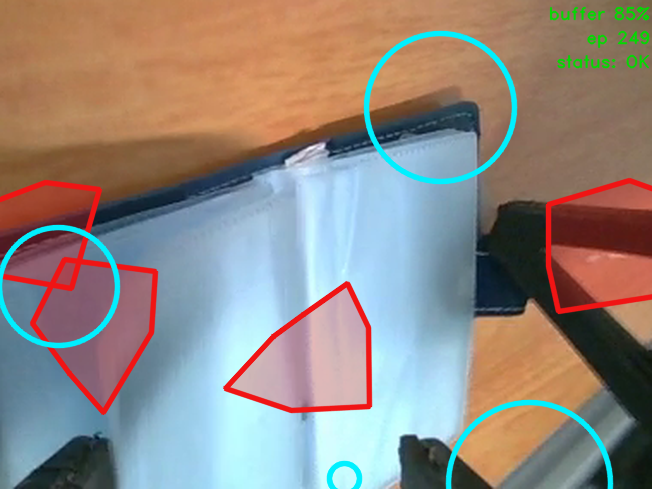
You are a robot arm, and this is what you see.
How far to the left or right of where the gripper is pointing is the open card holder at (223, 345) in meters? left 0.006
